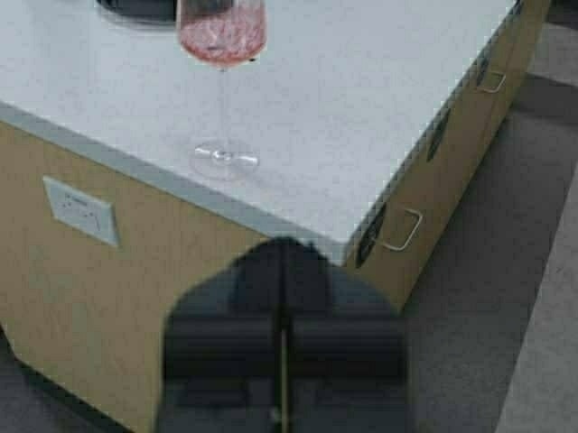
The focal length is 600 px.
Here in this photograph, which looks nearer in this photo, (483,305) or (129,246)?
(129,246)

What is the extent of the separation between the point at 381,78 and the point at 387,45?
0.337 ft

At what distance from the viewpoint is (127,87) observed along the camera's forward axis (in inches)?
29.12

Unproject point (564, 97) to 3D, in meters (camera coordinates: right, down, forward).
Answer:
(1.127, -0.556, 2.508)

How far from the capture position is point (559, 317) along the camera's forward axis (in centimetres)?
162.9

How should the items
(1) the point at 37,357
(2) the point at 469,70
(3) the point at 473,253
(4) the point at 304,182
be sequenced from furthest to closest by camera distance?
(3) the point at 473,253, (1) the point at 37,357, (2) the point at 469,70, (4) the point at 304,182

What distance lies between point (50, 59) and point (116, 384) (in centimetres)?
60.7

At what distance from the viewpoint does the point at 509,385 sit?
146.8cm

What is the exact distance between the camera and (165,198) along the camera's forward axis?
2.227 ft

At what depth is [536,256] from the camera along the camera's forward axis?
1802mm

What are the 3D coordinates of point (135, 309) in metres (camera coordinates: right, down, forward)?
(-0.233, 0.117, 0.887)

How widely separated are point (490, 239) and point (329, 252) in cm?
139.8

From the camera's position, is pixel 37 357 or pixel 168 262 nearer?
pixel 168 262

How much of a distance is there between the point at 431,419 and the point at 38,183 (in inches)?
39.87

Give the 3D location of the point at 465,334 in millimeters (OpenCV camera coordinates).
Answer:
(450, 271, 1571)

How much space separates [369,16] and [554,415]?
103.3 cm

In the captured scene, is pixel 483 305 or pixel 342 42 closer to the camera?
pixel 342 42

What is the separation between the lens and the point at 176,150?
644 mm

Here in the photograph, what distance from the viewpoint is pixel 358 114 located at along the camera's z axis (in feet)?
2.352

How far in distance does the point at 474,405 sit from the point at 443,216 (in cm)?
48.1

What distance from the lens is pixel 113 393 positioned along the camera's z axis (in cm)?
115.3

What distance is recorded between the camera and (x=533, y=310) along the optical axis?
164.5 centimetres

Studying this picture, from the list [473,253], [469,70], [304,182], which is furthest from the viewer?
[473,253]
